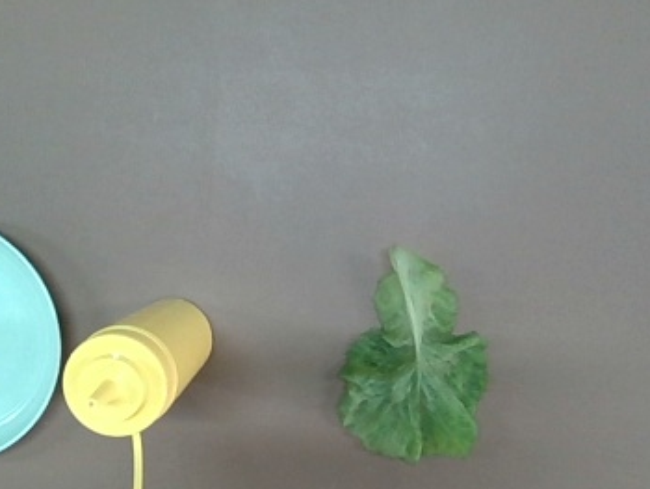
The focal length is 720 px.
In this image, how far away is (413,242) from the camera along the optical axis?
0.566m

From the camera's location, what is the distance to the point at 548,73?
1.838 feet

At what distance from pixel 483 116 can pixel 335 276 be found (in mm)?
165

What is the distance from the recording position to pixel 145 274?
56.5cm

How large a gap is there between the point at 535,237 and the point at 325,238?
0.533 feet

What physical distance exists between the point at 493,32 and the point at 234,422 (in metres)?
0.360

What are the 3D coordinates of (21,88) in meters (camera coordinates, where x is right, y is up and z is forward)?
(-0.234, 0.119, 0.560)

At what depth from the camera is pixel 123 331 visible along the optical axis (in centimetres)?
40.9

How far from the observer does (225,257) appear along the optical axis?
0.565 m

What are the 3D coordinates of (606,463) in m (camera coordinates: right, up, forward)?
(0.228, -0.178, 0.571)

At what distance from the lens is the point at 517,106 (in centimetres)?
56.1

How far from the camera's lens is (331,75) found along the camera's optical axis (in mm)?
560

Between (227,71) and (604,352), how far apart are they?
0.366 metres

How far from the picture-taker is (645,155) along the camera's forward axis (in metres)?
0.562

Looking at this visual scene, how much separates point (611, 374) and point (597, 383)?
0.045 ft

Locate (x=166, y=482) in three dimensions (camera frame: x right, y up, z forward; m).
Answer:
(-0.131, -0.196, 0.572)

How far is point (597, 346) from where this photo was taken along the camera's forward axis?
0.568 meters

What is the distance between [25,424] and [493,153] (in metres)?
0.422
